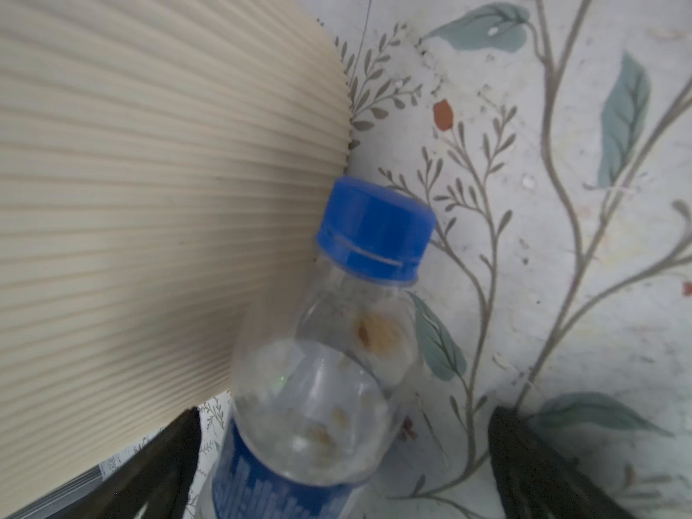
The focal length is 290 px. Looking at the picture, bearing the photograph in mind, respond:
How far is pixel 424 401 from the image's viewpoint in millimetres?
113

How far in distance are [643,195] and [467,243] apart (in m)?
0.042

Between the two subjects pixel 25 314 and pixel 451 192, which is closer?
pixel 25 314

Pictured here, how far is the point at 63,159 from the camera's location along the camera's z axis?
0.054m

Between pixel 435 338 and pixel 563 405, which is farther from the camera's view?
pixel 435 338

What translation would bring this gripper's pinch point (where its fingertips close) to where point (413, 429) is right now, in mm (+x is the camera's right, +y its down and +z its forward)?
(29, 13, 23)

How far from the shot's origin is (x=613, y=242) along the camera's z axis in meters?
0.076

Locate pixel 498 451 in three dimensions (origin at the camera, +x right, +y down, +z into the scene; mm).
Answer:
(47, 55, 91)

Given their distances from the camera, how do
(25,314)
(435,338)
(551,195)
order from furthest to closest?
(435,338) > (551,195) > (25,314)

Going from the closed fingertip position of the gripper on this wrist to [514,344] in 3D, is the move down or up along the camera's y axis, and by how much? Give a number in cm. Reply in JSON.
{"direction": "up", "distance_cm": 2.6}

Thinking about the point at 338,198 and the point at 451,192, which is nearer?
the point at 338,198

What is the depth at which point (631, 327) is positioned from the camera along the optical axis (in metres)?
0.075

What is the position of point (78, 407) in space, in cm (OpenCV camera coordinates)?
(-7.5, 3.9, 8.1)

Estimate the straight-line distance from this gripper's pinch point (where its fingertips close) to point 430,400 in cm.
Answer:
3.8

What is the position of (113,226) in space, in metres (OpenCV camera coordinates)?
(-0.052, -0.007, 0.065)

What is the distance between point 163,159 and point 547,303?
10.8 cm

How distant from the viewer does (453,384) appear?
105 mm

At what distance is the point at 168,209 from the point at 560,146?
4.14 inches

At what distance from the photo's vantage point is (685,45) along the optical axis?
0.216ft

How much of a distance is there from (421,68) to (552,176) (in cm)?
5.5

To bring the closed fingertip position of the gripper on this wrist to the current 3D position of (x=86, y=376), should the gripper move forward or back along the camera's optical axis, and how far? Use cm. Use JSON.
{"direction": "back", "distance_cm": 1.7}

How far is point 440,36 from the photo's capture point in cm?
9.7

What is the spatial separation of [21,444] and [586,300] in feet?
0.503

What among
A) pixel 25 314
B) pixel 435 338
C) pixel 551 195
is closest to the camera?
pixel 25 314

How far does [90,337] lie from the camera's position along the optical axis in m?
0.072

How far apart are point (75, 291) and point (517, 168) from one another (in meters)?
0.118

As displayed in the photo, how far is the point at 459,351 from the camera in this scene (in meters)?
0.103
